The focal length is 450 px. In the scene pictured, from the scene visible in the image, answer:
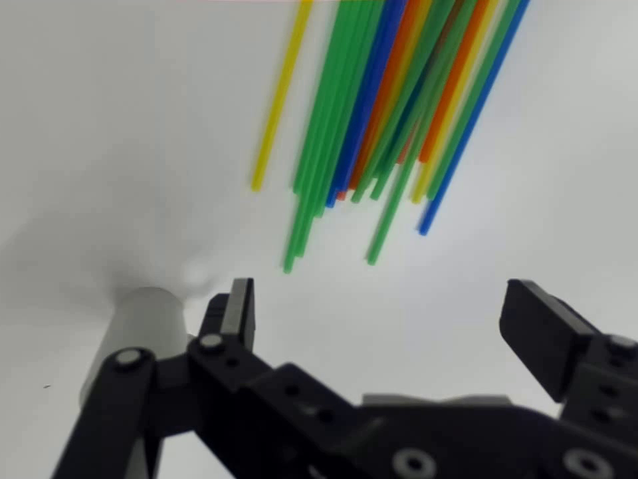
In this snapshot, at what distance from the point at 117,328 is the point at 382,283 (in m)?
0.262

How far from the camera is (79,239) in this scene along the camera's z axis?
1.240 ft

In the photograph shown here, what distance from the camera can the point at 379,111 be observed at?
37.8cm

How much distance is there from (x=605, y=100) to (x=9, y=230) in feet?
1.729

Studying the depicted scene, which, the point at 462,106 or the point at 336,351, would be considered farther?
the point at 336,351

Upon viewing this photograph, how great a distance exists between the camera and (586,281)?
1.810ft

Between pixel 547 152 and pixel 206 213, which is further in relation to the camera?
pixel 547 152

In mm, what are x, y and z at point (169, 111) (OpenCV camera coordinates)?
(-114, -98, 340)

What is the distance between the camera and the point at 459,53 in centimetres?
36.8

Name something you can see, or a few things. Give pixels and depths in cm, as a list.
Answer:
- single yellow straw (280,100): 35.5 cm

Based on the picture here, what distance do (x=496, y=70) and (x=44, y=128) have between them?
1.174ft

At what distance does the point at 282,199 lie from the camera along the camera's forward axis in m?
0.403

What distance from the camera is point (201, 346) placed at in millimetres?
109

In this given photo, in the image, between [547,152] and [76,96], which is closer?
[76,96]

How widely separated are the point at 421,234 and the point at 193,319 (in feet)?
0.801

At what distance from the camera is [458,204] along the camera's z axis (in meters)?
0.450

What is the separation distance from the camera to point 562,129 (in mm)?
431

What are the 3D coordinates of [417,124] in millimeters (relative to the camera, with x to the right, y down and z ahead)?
(83, -98, 393)
